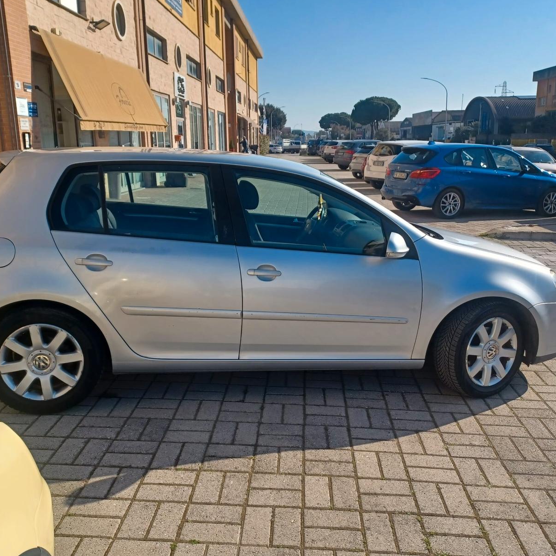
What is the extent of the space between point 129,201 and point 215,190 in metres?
0.67

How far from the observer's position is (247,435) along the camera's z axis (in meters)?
3.45

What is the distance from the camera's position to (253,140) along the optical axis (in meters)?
59.7

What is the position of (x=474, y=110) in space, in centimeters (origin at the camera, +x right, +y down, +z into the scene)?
(2532, -2152, 7337)

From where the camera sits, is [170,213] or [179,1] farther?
[179,1]

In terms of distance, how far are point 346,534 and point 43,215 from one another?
2.54 m

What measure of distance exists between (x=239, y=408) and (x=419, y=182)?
10.1m

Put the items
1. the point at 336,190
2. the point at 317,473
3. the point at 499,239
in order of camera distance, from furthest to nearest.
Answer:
the point at 499,239, the point at 336,190, the point at 317,473

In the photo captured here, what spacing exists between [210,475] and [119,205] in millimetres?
1852

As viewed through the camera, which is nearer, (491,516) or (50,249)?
(491,516)

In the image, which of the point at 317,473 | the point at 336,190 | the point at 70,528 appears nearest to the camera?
the point at 70,528

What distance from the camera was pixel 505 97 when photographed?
7094cm

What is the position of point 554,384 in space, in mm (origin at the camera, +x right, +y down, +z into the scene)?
(2078, 801, 4285)

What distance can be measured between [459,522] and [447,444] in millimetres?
720

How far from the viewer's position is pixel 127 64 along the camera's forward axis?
16547 millimetres

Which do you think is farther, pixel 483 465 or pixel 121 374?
pixel 121 374

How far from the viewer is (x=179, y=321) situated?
361 centimetres

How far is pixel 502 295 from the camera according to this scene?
3.84m

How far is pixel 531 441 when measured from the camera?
3429 millimetres

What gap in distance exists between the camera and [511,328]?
3915 mm

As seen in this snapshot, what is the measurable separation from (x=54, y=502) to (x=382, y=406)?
211 centimetres

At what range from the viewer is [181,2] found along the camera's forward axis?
2319 cm

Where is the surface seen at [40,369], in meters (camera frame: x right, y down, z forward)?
(-1.49, 0.57, 3.58)
